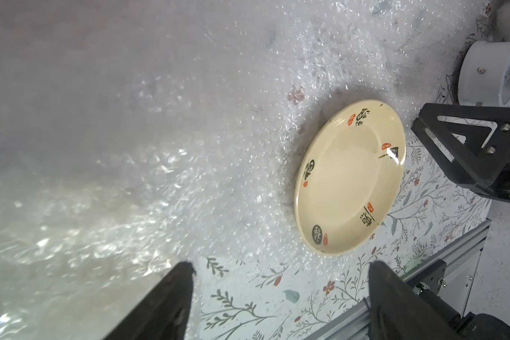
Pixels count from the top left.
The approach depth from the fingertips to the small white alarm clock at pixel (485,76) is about 238 mm.
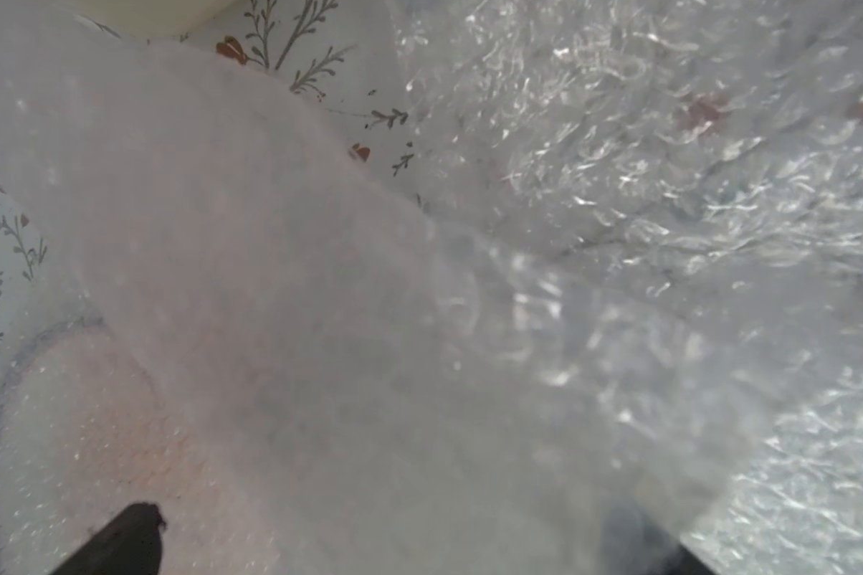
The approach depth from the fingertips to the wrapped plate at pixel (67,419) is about 114 mm.
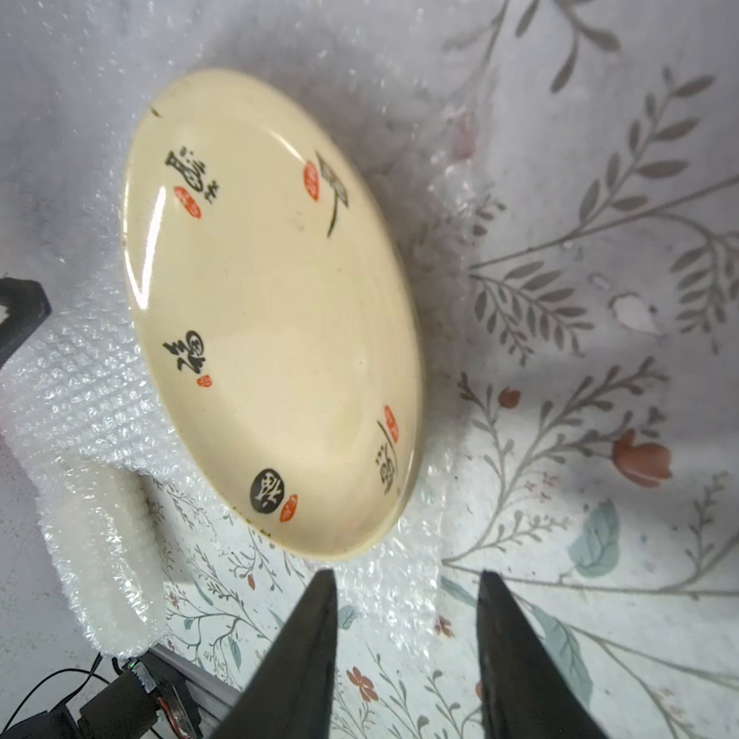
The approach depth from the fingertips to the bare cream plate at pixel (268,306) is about 72 mm.
